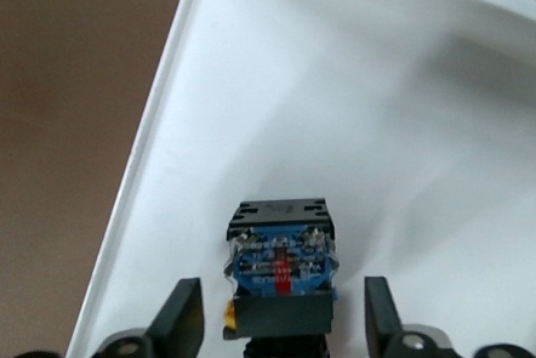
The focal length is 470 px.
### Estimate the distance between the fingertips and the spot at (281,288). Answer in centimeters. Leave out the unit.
2

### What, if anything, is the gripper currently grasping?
Nothing; its jaws are open

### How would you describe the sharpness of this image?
The image is somewhat soft and lacks fine detail.

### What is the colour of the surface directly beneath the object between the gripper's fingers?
White

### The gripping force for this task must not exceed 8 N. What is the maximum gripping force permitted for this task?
The maximum permitted gripping force is 8 N.

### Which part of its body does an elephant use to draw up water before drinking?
An elephant uses its trunk to draw up water before drinking.

